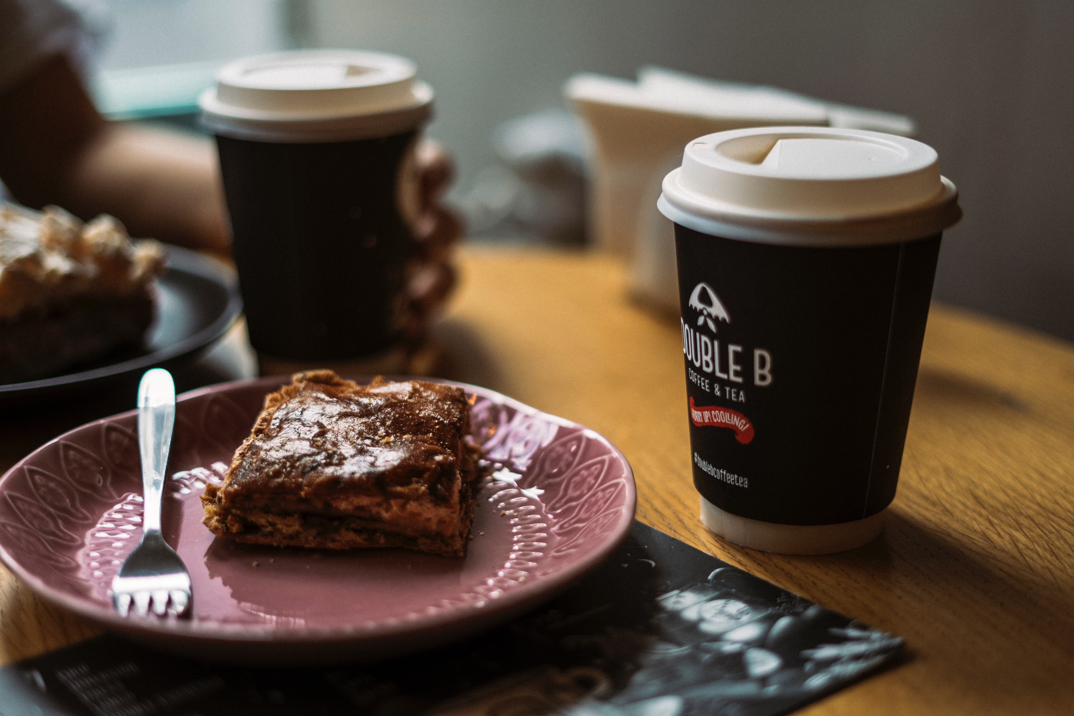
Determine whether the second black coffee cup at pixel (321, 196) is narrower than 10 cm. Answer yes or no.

yes

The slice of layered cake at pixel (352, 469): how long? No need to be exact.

It measures roughly 9 cm.

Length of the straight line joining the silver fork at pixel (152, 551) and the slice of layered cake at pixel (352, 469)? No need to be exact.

Best guess: 7 cm.

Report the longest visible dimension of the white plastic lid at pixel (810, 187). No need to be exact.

About 8 cm, I think.

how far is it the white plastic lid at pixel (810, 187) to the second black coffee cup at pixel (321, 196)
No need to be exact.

The distance is about 23 cm.

